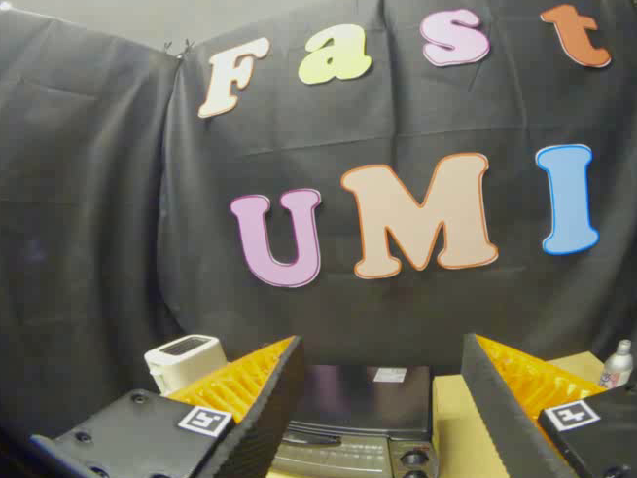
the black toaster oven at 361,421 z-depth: 36.7 cm
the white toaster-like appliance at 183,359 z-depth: 69.6 cm
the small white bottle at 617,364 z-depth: 33.2 cm
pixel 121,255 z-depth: 92.7 cm
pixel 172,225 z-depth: 104.3 cm
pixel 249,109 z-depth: 90.3 cm
